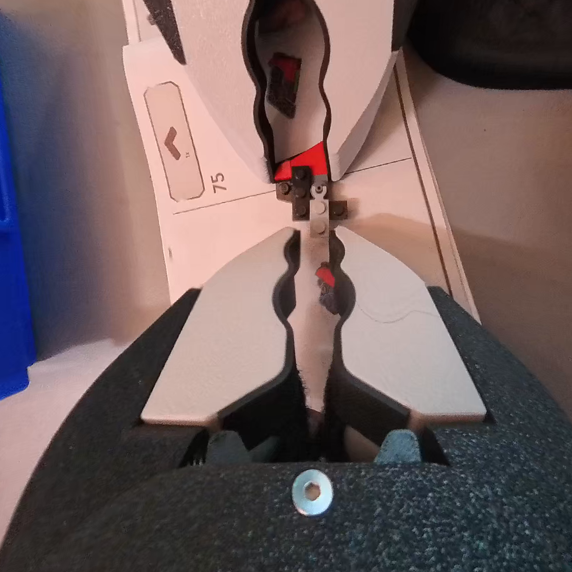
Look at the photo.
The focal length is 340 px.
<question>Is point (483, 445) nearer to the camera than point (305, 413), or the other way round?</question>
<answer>point (483, 445)</answer>
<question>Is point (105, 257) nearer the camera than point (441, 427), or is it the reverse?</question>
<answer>point (441, 427)</answer>
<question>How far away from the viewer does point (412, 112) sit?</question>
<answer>15 cm</answer>
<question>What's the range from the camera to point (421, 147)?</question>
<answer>15 cm</answer>
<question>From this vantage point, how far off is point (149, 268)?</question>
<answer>17 cm</answer>
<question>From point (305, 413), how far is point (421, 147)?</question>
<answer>13 cm</answer>
